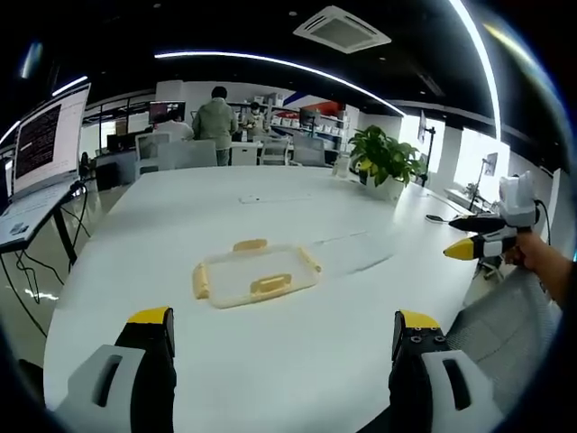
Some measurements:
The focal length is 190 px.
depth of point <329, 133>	19ft
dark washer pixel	Can't see any dark washer
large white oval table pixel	<270, 207>
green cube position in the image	Not found
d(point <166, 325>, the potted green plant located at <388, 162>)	3ft
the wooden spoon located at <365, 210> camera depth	Can't see any wooden spoon
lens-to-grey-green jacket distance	7ft
